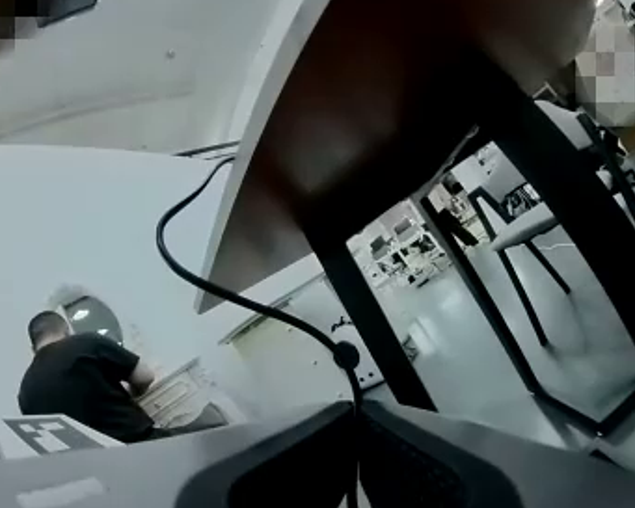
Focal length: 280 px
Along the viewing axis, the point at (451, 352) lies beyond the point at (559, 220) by 1.1 meters.
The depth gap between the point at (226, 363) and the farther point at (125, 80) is 2.6 meters.
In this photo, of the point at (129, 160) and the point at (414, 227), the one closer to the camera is the point at (129, 160).
